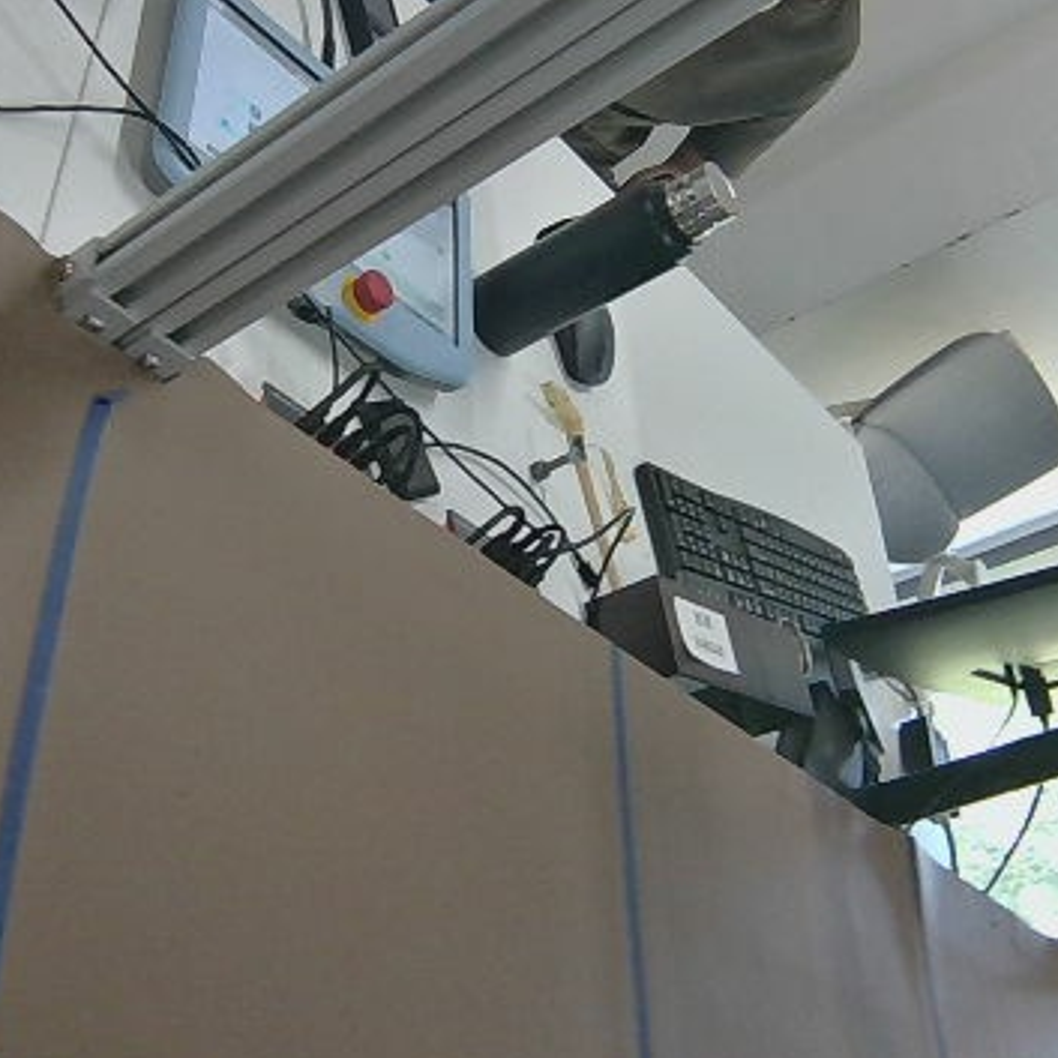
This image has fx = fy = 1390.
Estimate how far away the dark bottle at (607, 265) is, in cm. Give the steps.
Real span ≈ 6.7 cm
Opposite edges: (578, 220), (625, 293)
Span in the image = √((625 - 578)² + (293 - 220)²) = 87 px
Depth = focal length · real span / span in the image = 1390 · 6.7 / 87 = 107.0 cm
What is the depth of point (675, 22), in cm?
49.1
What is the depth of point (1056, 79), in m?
2.324
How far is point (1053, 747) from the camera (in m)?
1.201
